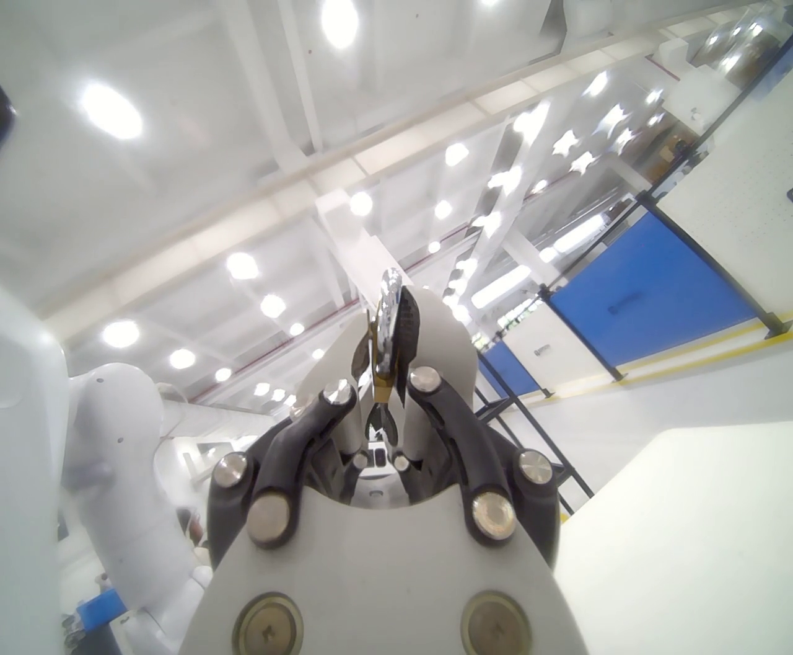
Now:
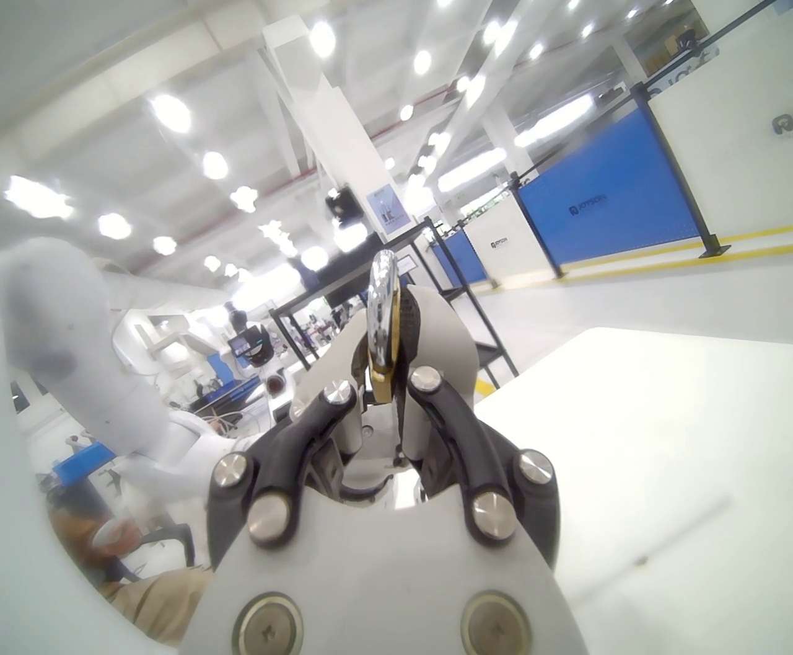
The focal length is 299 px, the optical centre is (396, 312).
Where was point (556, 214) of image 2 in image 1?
[596, 316]
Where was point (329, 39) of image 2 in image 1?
[367, 202]
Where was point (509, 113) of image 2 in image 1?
[527, 236]
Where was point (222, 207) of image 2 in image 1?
[276, 339]
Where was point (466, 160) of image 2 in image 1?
[494, 279]
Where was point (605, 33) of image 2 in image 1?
[601, 158]
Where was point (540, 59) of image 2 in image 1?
[546, 190]
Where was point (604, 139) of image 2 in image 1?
[623, 243]
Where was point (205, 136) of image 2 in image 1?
[266, 282]
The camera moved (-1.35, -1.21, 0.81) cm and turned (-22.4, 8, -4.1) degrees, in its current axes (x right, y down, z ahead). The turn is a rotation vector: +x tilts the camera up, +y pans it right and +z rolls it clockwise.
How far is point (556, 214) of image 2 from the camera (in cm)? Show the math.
Match in image 1: (596, 316)
Lens distortion: small
With the camera's turn undone = (596, 316) rotated by (22.4, -8, 4.1) degrees = (554, 211)
Disparity in y = 211 - 214 = -3 px, too small to triangulate
Depth ≈ 266.6 cm
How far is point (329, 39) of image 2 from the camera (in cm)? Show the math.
Match in image 1: (367, 202)
Lens distortion: too large to triangulate
Depth ≈ 285.2 cm
